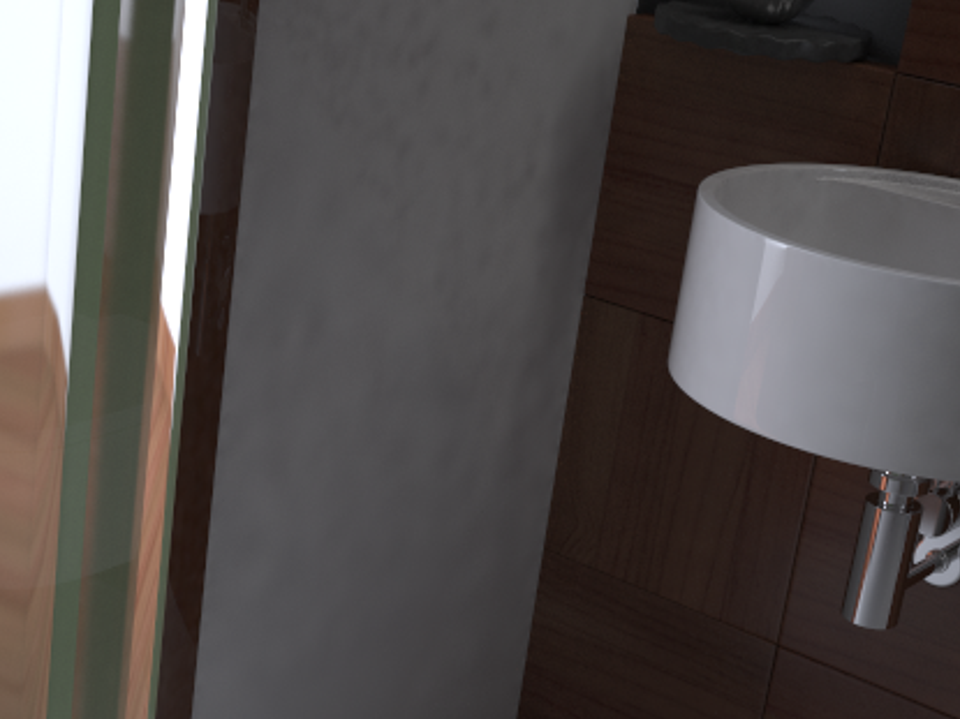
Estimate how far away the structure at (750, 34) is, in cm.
212.1
